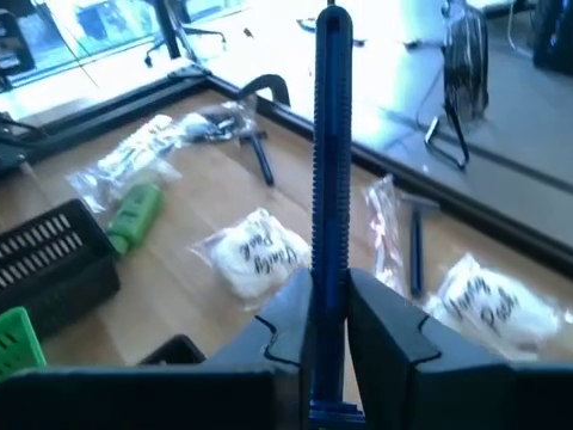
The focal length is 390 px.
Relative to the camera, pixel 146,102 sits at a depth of 0.6 m.
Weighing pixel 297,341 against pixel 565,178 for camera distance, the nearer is pixel 297,341.
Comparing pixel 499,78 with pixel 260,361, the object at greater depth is pixel 499,78.
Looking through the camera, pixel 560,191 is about 1.6 m away.
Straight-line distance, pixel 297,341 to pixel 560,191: 1.9 m.
